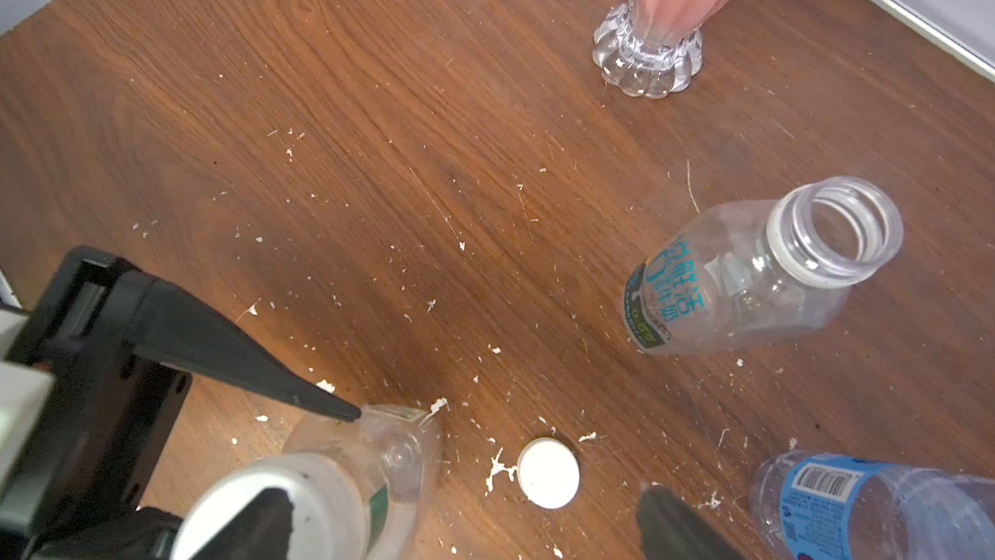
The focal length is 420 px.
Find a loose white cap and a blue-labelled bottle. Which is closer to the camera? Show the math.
Loose white cap: at (550, 473), depth ≈ 29.0 cm
Blue-labelled bottle: at (897, 549), depth ≈ 17.5 cm
Depths: 17.5 < 29.0
Closer to the camera: blue-labelled bottle
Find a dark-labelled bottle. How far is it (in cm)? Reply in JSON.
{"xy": [739, 281], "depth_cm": 19.4}
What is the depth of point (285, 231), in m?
0.343
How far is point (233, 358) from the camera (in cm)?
14.3
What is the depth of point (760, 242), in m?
0.184
